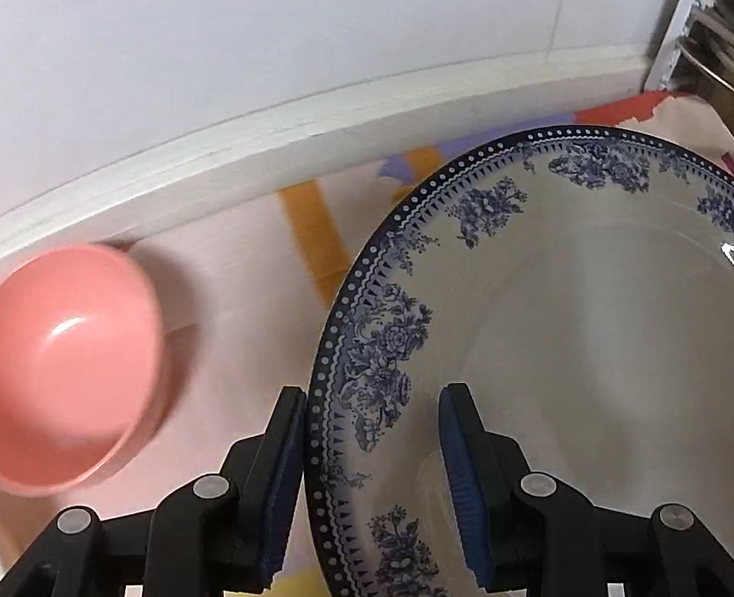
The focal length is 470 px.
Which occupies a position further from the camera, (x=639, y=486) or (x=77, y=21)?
(x=77, y=21)

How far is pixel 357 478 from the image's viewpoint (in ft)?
0.356

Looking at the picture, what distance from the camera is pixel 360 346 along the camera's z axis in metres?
0.121

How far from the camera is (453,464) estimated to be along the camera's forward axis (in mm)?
94

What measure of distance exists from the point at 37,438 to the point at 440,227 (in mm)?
219

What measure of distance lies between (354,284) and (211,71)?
0.165 meters

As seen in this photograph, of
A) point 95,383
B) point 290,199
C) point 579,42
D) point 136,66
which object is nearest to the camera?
point 136,66

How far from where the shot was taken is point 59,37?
0.158 meters

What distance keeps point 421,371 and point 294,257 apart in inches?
6.14

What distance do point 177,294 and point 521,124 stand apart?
26.7cm

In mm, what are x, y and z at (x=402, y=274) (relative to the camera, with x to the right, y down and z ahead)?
(10, -6, 128)

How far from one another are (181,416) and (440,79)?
10.03 inches

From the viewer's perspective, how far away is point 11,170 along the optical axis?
19.6 centimetres

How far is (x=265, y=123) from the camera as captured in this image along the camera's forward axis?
25.5 cm

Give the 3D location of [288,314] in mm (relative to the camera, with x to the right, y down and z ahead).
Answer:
(-42, 9, 247)

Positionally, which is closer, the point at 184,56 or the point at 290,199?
the point at 184,56

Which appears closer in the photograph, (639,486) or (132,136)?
(639,486)

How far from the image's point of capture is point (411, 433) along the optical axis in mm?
116

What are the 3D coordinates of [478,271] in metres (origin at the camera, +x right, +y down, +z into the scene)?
(0.032, -0.008, 0.133)

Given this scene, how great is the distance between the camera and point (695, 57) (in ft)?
0.853

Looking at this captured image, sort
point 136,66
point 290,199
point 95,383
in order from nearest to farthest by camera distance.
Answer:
point 136,66 → point 95,383 → point 290,199

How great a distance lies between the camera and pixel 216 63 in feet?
0.699

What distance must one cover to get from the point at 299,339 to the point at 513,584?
188mm
